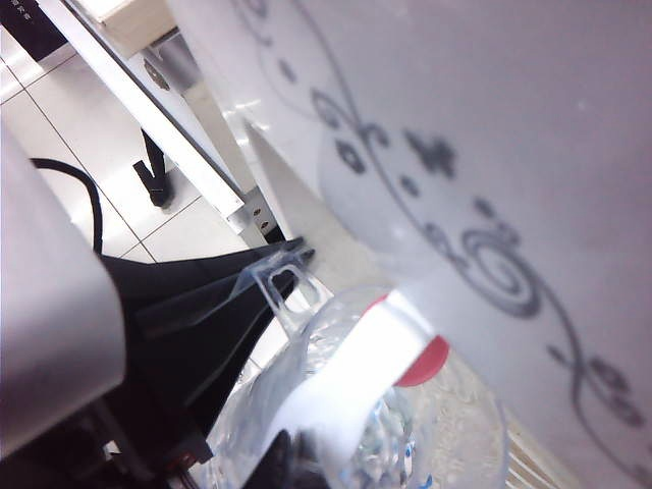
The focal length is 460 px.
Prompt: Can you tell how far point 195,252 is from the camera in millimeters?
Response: 1062 mm

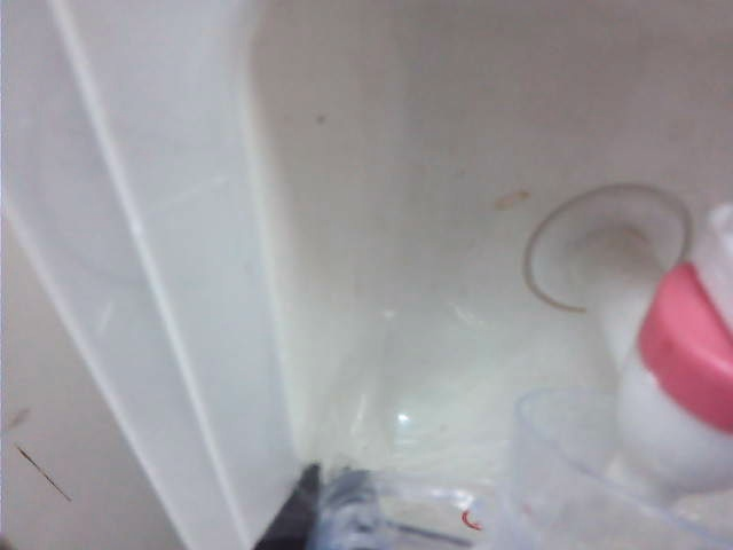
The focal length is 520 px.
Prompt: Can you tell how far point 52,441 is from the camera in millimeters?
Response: 192 mm

